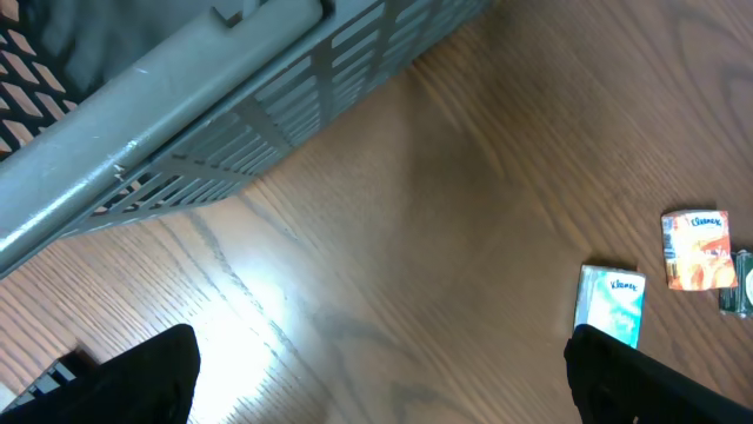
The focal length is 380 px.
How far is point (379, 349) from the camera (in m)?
0.355
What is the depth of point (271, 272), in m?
0.348
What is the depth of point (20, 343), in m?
0.328
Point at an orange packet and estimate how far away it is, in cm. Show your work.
Pixel: (697, 229)
Endpoints: (695, 210), (703, 289)
Size in pixels = √((703 - 695)² + (289 - 210)²) = 79 px
Actual size ≈ 7.4 cm
Depth = focal length · actual size / size in pixels = 380 · 7.4 / 79 = 35.6 cm
